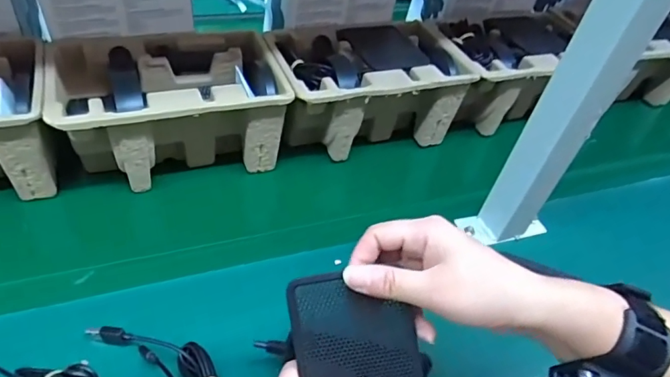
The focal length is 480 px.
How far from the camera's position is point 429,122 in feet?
1.97

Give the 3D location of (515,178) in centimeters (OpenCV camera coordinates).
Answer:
(17.5, -1.0, 47.3)

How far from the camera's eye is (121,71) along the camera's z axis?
1.625ft

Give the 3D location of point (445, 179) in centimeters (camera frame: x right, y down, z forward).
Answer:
(16.1, -1.3, 70.4)

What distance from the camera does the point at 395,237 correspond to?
12.18 inches

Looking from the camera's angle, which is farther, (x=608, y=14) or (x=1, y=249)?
(x=1, y=249)

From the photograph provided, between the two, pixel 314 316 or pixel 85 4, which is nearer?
pixel 314 316

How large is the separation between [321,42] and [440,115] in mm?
171

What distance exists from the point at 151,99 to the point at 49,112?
0.284 feet

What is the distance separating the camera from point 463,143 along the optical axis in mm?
681

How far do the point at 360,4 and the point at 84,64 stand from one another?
329 mm

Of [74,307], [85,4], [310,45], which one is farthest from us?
[310,45]

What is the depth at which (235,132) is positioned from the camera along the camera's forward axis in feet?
1.71

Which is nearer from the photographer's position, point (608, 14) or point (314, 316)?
point (314, 316)

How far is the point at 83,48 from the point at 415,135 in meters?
0.40

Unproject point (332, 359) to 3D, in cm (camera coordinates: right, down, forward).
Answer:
(-0.2, 11.2, 31.2)

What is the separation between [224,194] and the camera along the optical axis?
1.892ft

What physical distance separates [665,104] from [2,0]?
3.040ft

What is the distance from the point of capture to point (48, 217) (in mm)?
495

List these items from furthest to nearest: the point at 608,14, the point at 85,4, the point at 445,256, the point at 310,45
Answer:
the point at 310,45
the point at 85,4
the point at 608,14
the point at 445,256

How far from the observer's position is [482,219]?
52.5 cm

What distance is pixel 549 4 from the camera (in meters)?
0.81

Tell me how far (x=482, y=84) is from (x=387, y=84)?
0.14 meters
